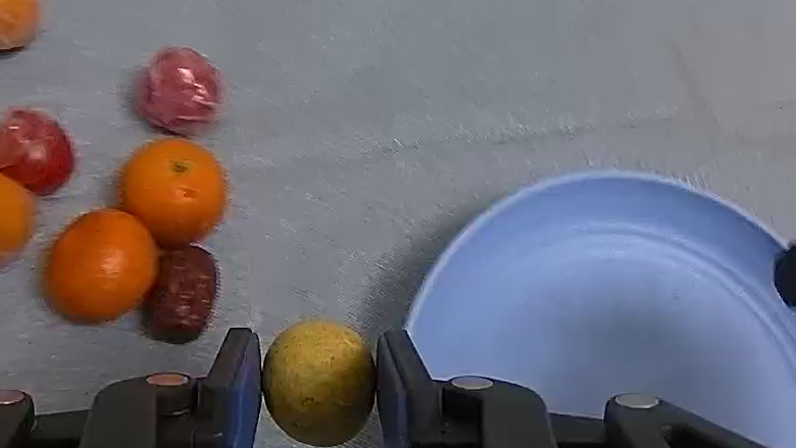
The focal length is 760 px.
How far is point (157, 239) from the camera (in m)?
0.251
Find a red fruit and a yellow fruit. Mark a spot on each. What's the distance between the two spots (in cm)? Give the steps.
Red fruit: pixel (30, 147), depth ≈ 25.2 cm
Yellow fruit: pixel (319, 367), depth ≈ 13.8 cm
Offset across the image ≈ 11.1 cm
Depth offset = 25.2 − 13.8 = 11.4 cm
Straight-line distance = √(offset across the image² + depth offset²) = √(11.1² + 11.4²) = 15.9 cm
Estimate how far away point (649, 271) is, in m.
0.276
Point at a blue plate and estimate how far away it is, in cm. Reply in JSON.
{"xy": [586, 290], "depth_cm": 26.9}
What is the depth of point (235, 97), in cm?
30.8
